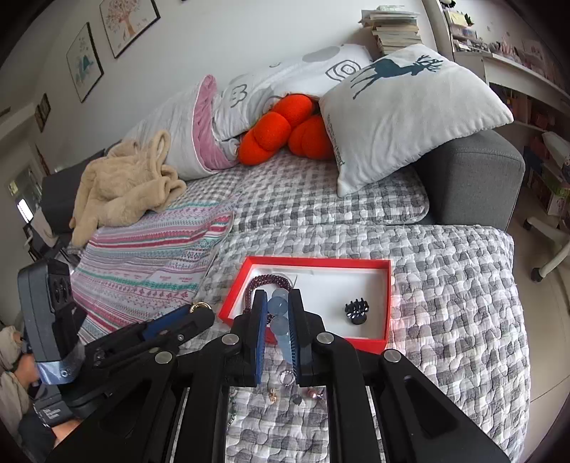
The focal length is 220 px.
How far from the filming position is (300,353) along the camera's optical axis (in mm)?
73

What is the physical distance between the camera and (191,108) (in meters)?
0.762

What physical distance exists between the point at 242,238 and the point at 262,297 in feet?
1.056

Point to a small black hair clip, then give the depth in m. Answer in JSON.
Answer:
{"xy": [357, 311], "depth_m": 0.194}

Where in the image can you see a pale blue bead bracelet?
(280, 320)

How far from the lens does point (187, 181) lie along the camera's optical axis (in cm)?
92.3

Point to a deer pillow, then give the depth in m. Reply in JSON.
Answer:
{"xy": [402, 106], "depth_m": 0.280}

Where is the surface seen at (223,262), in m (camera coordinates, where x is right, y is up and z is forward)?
(-0.100, -0.040, 0.391)

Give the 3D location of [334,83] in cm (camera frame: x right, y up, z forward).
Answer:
(18.6, 52.2, 57.5)

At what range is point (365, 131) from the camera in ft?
1.123

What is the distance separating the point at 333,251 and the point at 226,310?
180 millimetres

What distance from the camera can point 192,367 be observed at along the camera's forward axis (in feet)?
0.215

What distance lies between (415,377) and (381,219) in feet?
1.195

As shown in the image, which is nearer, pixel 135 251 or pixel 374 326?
pixel 374 326

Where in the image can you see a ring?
(286, 377)

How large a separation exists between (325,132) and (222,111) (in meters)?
0.510

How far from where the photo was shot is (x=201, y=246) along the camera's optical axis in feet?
1.640

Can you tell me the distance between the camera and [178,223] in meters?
0.627

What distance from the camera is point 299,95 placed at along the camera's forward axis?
601 millimetres

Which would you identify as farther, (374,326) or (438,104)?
(438,104)

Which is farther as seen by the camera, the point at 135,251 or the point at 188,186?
the point at 188,186
